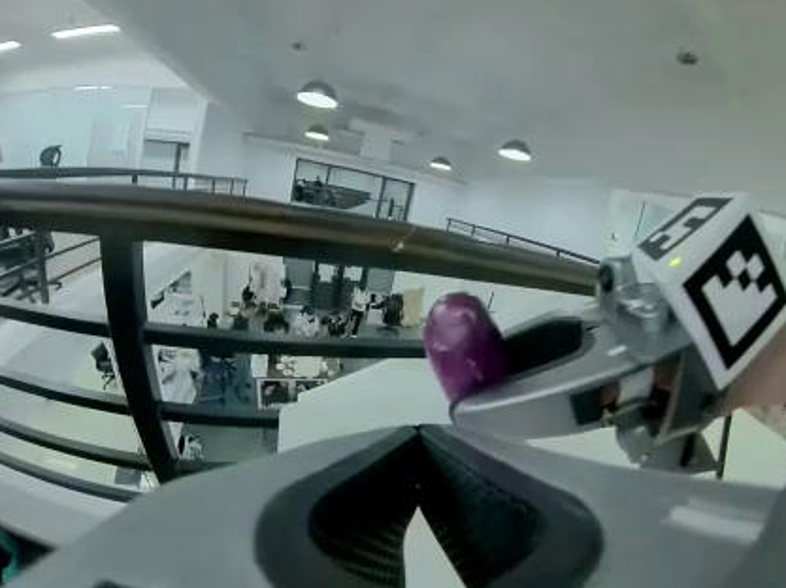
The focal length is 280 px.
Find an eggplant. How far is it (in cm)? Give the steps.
Location: (464, 345)
Edge pixels: (428, 361), (497, 327)
Apparent span = √((497 − 428)² + (361 − 327)²) = 77 px
Physical span ≈ 4.5 cm
Depth = focal length × physical span / apparent span = 280 × 4.5 / 77 = 16.4 cm
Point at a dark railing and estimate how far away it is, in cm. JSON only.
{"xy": [287, 232], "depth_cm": 38.4}
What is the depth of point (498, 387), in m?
0.15
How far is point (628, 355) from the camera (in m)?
0.12
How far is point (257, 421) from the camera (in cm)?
49.0
